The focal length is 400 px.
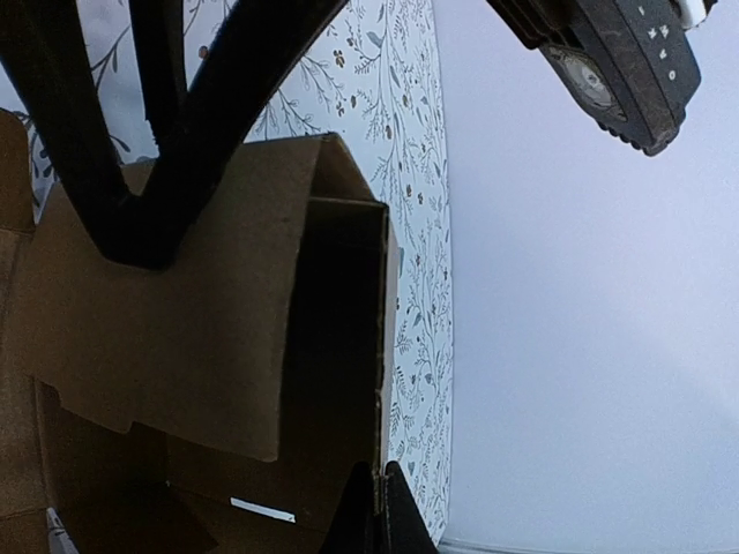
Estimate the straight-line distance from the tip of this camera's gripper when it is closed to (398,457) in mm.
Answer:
348

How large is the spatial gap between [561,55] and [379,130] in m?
0.296

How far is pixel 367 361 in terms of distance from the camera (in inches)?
5.01

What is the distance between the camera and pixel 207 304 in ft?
0.218

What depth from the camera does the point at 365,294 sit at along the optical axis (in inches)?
4.91

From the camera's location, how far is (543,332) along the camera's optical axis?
555 millimetres

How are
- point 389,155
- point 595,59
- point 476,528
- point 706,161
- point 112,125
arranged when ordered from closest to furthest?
point 595,59 < point 112,125 < point 389,155 < point 706,161 < point 476,528

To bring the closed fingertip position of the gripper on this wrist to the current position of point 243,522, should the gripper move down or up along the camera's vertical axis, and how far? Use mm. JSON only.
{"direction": "down", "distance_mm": 50}

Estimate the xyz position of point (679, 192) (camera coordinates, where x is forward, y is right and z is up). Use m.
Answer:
(0.442, 0.449, 0.120)

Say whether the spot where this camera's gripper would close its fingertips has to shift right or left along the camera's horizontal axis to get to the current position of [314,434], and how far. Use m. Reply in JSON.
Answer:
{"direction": "left", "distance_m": 0.022}

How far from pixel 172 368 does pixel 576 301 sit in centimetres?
57.7

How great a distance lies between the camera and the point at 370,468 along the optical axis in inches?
3.41

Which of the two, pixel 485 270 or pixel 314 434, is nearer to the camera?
pixel 314 434

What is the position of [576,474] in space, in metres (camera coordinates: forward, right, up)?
(0.547, 0.349, -0.340)

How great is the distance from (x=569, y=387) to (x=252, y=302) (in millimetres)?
605

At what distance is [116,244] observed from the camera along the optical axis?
6.3 cm

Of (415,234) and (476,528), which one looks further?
(476,528)

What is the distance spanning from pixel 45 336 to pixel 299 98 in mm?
216

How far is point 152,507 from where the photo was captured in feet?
0.419

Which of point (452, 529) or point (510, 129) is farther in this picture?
point (452, 529)

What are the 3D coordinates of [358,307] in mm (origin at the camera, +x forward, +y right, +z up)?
(126, -4, -11)

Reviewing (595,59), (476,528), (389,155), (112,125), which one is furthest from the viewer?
(476,528)

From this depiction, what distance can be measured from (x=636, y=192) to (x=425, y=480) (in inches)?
20.31

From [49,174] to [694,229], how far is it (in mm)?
676

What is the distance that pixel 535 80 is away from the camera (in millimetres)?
511

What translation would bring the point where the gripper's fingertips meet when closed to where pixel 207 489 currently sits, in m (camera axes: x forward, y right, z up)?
(0.051, -0.073, -0.041)

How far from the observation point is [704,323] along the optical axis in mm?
442
